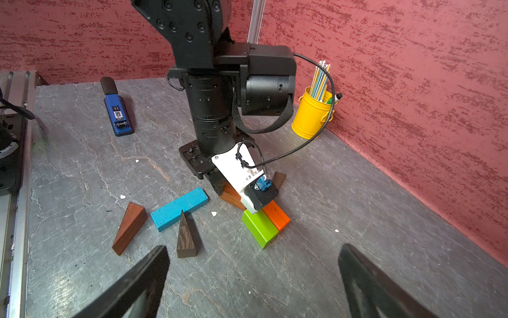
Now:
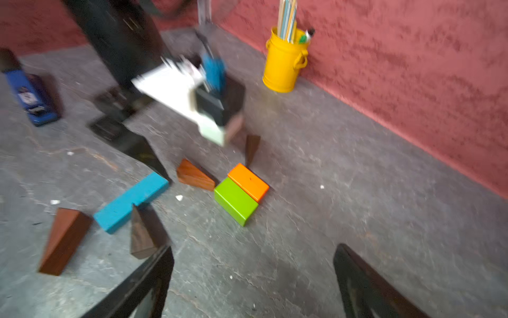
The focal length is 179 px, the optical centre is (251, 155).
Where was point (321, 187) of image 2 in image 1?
[336, 230]
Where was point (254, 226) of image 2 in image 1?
[273, 252]
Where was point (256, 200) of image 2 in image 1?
[279, 230]
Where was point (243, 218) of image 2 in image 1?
[265, 242]
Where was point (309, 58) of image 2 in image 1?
[335, 114]
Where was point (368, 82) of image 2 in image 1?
[387, 143]
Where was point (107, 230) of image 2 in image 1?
[158, 228]
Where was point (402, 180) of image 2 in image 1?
[415, 241]
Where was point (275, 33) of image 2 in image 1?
[308, 92]
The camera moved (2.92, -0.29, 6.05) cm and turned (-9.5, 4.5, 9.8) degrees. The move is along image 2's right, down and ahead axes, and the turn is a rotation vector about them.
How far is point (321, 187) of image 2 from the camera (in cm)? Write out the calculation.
Match in image 1: (336, 230)
Lens distortion: small
With the camera's turn undone = (336, 230) rotated by (9.5, -4.5, -9.8) degrees = (324, 182)
Parallax in y = 182 - 187 = -5 px, too small to triangulate
Estimated depth ~ 32.0 cm
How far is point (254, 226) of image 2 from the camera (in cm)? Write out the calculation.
Match in image 1: (273, 252)
Lens distortion: small, but non-square pixels can throw off triangulation
Estimated depth ~ 26.2 cm
